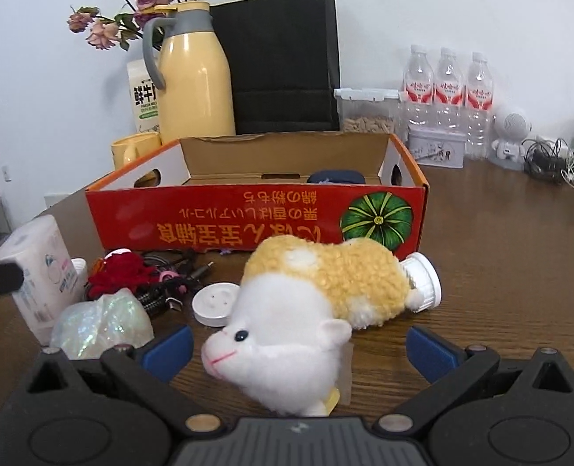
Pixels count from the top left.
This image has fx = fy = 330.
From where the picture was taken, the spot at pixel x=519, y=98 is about 523 millimeters away.
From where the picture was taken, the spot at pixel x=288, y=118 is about 603 millimeters away.
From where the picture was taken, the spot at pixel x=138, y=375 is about 71 millimeters away.
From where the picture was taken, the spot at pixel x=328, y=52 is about 522 millimeters away.
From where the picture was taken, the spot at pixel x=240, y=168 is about 496 millimeters away.
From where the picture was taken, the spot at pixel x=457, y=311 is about 213 millimeters away.
